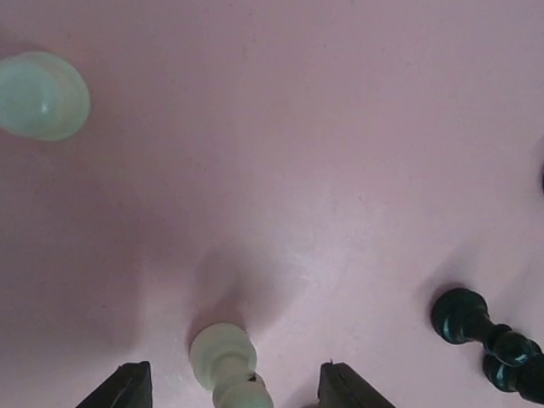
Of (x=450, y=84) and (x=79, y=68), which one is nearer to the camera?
(x=79, y=68)

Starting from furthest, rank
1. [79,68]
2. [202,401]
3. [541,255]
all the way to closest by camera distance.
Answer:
1. [541,255]
2. [202,401]
3. [79,68]

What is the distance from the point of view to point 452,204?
0.120m

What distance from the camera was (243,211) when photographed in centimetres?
10.3

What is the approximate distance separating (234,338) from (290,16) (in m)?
0.072

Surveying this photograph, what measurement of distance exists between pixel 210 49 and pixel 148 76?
14mm

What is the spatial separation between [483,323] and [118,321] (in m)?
0.092

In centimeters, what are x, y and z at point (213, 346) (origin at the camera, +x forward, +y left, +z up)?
(10.2, 1.4, -3.3)

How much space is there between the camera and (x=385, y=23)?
0.338ft

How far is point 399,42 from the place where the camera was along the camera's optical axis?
0.345 ft

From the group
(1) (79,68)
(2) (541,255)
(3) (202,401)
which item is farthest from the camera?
(2) (541,255)

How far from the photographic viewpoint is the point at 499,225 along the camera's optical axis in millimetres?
127

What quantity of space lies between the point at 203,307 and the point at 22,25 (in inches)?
2.73

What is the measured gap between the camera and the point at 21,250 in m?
0.089

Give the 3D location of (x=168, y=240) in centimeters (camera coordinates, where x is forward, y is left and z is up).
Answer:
(9.9, 2.3, -0.8)

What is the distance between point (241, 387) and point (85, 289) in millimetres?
40

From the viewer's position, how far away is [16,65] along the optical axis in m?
0.060

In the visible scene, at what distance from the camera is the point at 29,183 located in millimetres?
87

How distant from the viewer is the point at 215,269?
0.104 metres

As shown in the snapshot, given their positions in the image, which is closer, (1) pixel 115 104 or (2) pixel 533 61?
(1) pixel 115 104

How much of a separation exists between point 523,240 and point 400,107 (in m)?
0.057

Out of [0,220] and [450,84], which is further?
[450,84]

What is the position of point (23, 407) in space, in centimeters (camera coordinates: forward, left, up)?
(9.6, 5.7, -4.7)
